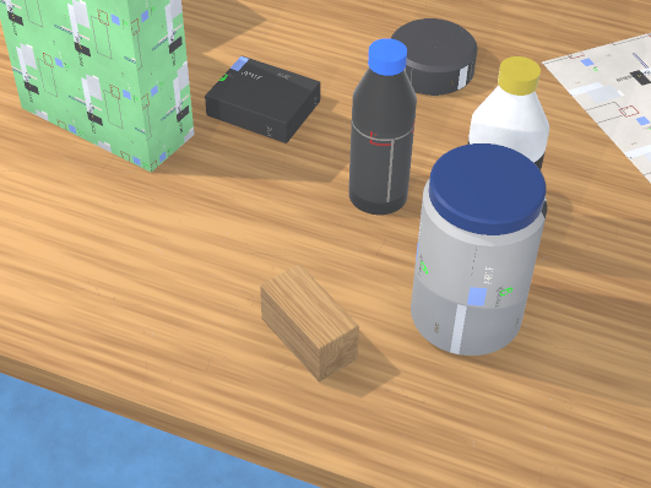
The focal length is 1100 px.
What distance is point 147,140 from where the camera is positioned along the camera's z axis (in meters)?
0.955

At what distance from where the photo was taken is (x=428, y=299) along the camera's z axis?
0.819 m

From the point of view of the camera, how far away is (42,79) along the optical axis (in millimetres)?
986

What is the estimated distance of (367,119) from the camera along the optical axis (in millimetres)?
877

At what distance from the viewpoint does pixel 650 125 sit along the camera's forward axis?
1.036m

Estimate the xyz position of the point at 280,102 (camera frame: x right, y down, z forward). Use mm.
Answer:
(-41, -130, 1011)

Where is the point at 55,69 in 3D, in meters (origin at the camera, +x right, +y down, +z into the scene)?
(-0.234, -0.152, 0.964)

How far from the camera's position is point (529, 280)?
80.6 centimetres

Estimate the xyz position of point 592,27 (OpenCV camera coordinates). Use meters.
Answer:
(0.279, -0.226, 1.142)

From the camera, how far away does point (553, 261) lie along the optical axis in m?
0.916

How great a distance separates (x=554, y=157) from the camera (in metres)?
1.004

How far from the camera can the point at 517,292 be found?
801mm
